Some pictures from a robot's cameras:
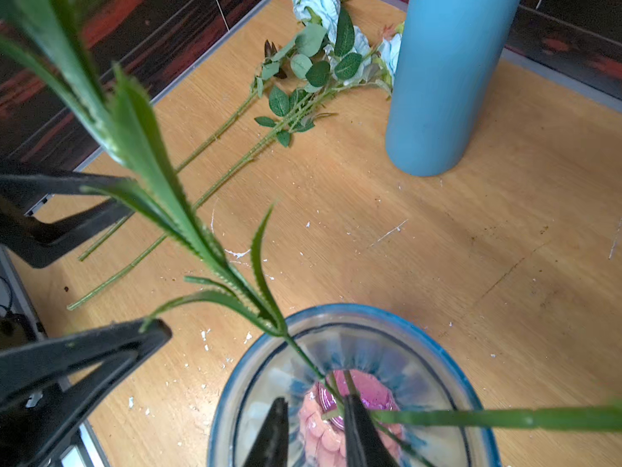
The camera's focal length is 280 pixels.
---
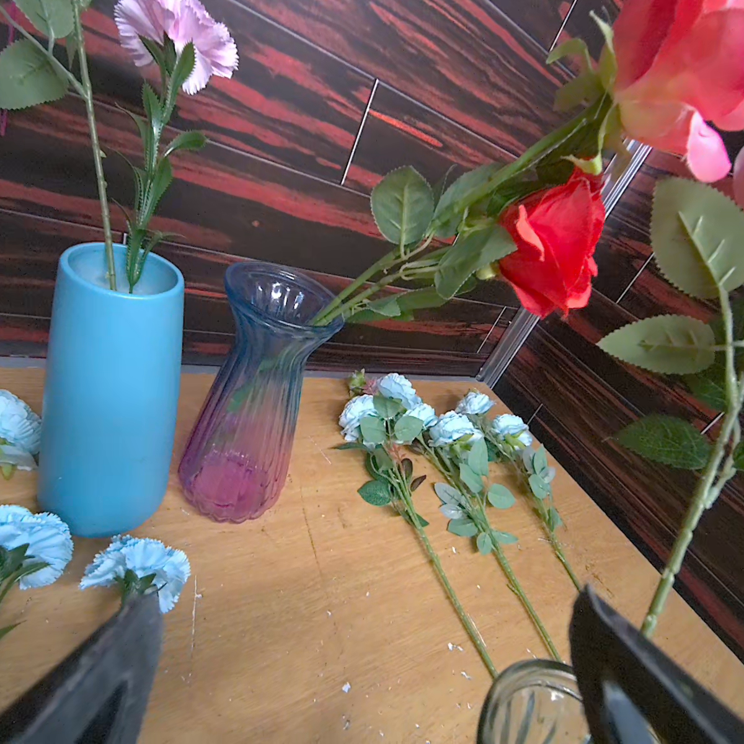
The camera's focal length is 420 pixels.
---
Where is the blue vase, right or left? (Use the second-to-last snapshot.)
Right
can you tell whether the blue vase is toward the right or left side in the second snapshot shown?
Left
